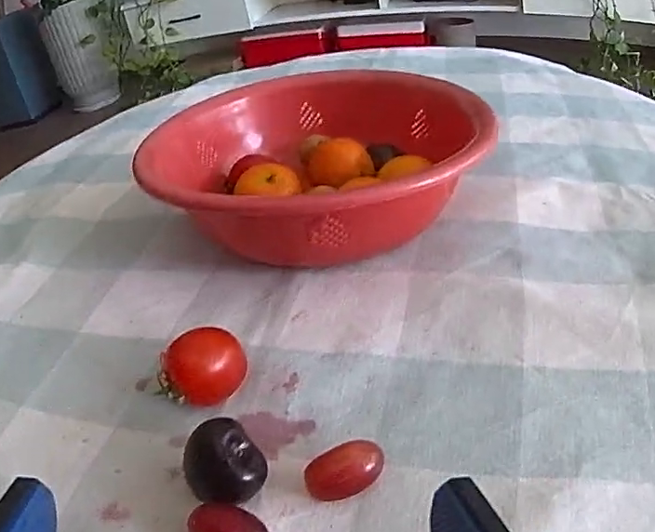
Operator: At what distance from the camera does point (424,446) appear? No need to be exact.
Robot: 20 cm
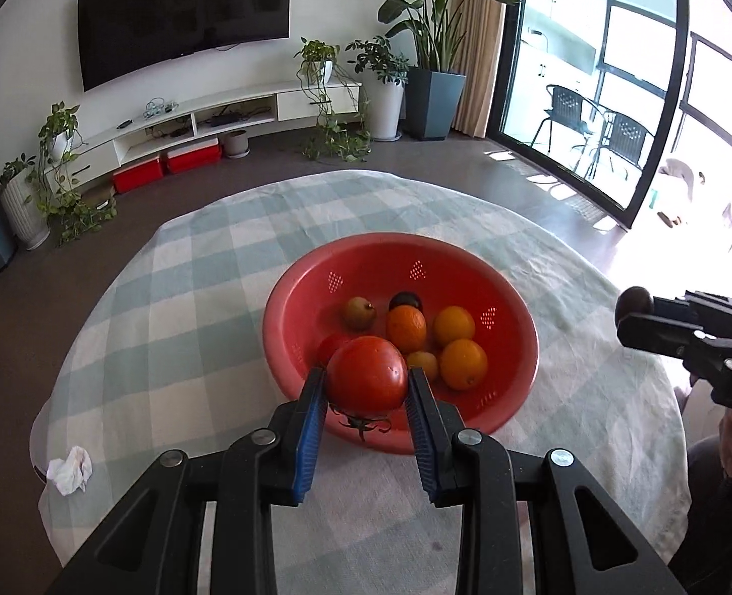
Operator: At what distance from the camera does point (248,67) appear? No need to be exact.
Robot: 152 cm
